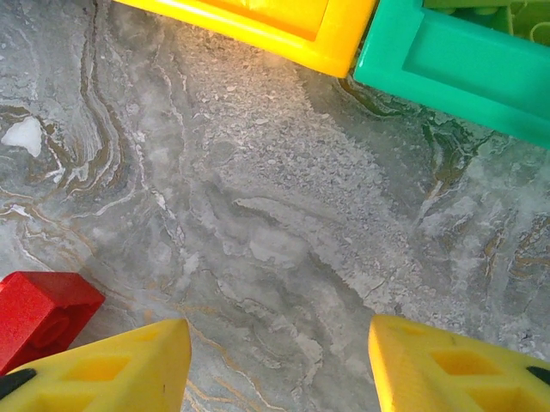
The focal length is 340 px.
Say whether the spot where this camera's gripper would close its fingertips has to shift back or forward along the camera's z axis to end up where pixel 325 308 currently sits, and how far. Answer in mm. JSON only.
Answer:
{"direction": "forward", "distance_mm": 45}

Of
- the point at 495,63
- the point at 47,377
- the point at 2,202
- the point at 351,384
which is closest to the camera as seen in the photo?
the point at 47,377

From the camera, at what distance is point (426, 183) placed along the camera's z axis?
147 millimetres

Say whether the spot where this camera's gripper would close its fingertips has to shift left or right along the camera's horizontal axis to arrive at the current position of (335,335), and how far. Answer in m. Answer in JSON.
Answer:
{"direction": "right", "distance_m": 0.023}

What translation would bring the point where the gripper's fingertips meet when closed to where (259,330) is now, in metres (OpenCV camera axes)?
(-0.008, 0.016, 0.044)

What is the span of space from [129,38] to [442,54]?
0.147m

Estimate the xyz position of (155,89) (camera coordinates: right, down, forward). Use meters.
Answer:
(-0.059, -0.057, 0.163)

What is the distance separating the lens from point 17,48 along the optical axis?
17.2 centimetres

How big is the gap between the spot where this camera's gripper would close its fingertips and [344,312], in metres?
0.052

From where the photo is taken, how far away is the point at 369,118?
0.506 ft

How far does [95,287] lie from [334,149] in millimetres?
121

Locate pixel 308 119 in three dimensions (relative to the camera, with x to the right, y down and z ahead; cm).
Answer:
(1.5, -4.0, 15.6)

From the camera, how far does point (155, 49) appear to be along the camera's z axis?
16.8 cm

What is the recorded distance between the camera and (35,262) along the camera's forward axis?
0.486ft

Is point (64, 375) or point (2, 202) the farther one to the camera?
point (2, 202)

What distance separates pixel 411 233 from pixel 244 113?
93 mm

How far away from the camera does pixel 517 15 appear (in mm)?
134

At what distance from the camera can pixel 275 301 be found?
0.458 feet

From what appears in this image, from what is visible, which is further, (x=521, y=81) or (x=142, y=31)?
(x=142, y=31)

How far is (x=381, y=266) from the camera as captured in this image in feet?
0.461

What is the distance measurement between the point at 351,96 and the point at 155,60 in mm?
98

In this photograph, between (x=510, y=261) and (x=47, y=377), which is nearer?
(x=47, y=377)

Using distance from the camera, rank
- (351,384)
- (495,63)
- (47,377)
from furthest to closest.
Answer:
(351,384) > (495,63) > (47,377)

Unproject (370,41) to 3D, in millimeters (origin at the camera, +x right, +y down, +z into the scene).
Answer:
(33, -58, 116)

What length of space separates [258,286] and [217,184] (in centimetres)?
4.9

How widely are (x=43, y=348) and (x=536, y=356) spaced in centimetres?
18.9

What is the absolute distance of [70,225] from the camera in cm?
15.1
